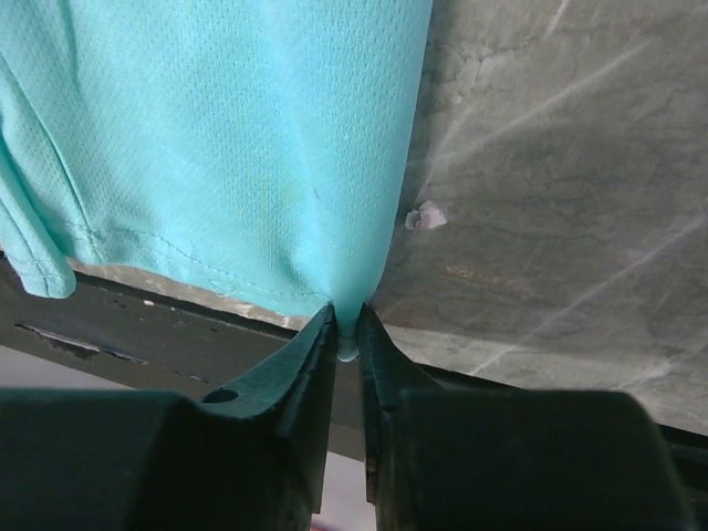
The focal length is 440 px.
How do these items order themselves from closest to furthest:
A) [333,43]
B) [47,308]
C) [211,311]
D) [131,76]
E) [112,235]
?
[333,43] < [131,76] < [112,235] < [211,311] < [47,308]

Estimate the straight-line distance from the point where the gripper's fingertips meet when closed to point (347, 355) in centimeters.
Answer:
1.4

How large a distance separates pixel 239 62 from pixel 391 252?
0.204 feet

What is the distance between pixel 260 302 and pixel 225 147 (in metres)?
0.063

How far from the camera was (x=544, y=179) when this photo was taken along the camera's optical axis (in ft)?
0.307

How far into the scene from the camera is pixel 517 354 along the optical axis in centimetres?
14.2

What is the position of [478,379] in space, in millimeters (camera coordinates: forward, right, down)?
(161, 43, 43)

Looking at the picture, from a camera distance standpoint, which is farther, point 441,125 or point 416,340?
point 416,340

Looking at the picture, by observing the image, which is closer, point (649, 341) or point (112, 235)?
point (649, 341)

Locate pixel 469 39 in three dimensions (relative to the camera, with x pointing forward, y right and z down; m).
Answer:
(0.078, 0.019, -0.041)

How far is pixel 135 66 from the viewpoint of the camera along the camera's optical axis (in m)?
0.103

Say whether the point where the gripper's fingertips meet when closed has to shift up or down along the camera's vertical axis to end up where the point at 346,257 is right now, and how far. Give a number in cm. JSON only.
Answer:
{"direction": "up", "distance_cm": 2.0}

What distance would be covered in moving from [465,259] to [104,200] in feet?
0.375

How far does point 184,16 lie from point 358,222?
5.9 centimetres

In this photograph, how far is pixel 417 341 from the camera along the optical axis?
0.507 feet

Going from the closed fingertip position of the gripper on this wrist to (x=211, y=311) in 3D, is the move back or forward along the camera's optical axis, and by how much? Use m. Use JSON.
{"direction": "forward", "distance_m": 0.039}

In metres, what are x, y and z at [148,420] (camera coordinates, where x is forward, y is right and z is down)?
(0.037, -0.018, 0.013)

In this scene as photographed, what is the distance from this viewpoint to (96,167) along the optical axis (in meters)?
0.130

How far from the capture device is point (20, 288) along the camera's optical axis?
0.770ft

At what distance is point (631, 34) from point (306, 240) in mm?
88

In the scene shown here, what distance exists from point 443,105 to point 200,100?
0.189 ft

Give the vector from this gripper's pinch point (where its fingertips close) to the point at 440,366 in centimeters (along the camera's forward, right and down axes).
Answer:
(1.3, 3.4, 2.0)

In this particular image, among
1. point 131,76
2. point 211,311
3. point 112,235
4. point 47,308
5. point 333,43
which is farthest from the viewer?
point 47,308

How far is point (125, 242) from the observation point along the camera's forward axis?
0.151 m

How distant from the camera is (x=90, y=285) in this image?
0.209m

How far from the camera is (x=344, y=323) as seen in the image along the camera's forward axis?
5.62 inches

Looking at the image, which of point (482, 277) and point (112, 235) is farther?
point (112, 235)
